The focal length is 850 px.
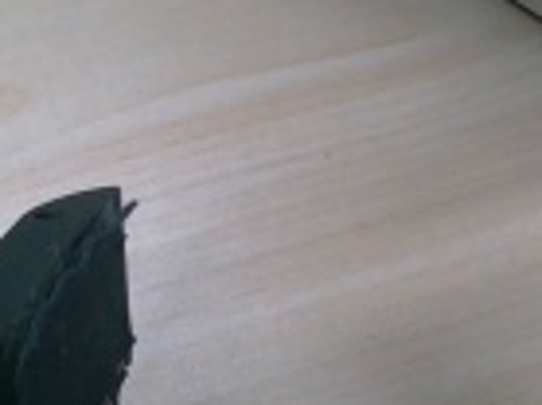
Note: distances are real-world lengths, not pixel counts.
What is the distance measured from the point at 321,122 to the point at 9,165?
0.052 m

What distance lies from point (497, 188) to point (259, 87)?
0.145 feet

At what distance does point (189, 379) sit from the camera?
0.393 ft

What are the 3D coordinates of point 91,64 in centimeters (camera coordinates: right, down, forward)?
(-3.1, -2.4, 14.9)

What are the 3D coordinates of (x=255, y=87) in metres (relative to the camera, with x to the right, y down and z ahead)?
(-0.003, -0.020, 0.148)

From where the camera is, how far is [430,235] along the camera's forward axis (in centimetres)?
13.4

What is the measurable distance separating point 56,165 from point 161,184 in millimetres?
17

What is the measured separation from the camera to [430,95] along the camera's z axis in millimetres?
150

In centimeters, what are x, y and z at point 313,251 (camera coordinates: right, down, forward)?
(0.7, 0.8, 13.2)

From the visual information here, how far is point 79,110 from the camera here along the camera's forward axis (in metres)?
0.144

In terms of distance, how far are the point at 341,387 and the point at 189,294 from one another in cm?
2.6

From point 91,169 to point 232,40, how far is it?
36 millimetres

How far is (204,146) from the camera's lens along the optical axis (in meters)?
0.141

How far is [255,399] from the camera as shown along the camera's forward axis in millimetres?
118

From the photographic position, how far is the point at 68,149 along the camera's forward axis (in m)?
0.139

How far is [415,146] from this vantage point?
5.65 inches

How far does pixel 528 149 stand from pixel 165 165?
6.2 cm

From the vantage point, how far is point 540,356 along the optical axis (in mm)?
124
